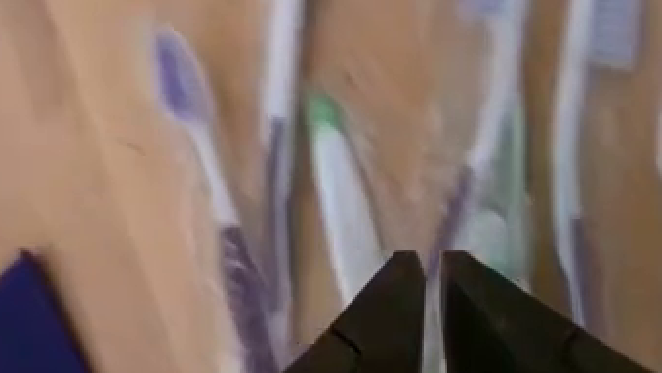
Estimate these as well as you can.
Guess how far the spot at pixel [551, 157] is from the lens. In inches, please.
Close to 5.9 inches.
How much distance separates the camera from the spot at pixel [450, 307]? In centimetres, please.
Roughly 9.2 centimetres.
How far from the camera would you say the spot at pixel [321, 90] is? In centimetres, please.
18.3 centimetres.
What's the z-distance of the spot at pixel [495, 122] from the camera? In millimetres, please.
157 millimetres, roughly.
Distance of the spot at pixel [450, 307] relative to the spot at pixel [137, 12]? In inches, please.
Just about 6.8 inches.
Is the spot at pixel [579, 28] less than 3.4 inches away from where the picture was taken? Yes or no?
no
